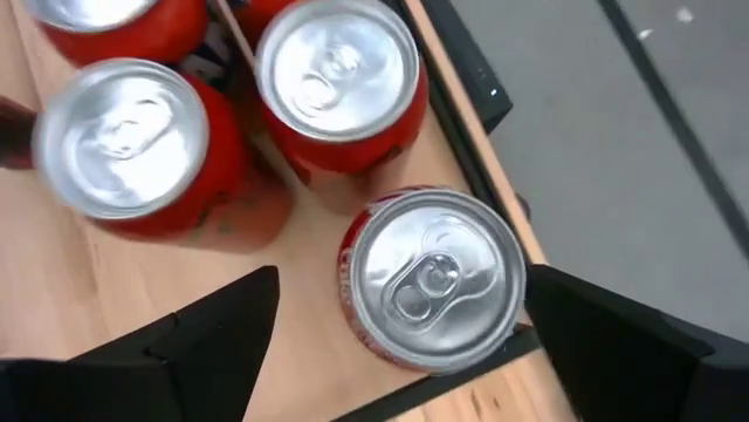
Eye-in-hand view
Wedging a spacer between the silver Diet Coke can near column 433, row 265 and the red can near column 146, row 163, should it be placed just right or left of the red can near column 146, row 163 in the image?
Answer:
right
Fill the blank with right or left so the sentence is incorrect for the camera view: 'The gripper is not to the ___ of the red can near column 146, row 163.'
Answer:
right
